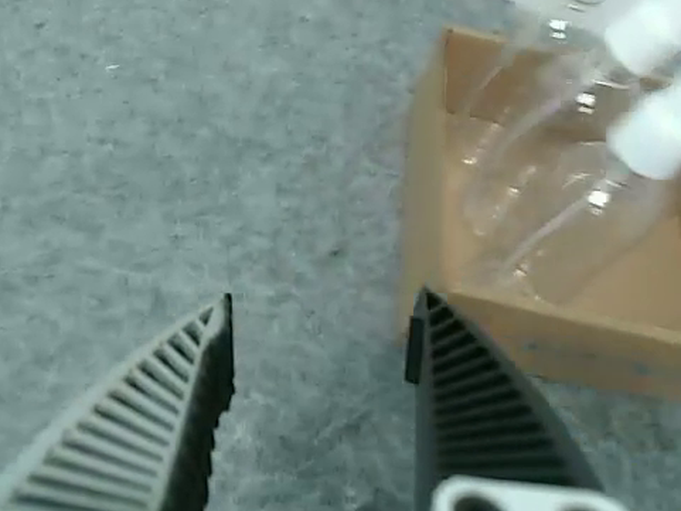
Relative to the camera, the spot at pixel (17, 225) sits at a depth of 28 cm.
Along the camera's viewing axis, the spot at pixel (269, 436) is 25 cm out.
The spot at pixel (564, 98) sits 27 cm from the camera.
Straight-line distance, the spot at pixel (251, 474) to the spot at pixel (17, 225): 15 cm.
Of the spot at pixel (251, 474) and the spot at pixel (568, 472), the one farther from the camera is the spot at pixel (251, 474).
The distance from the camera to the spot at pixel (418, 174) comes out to 32 cm.
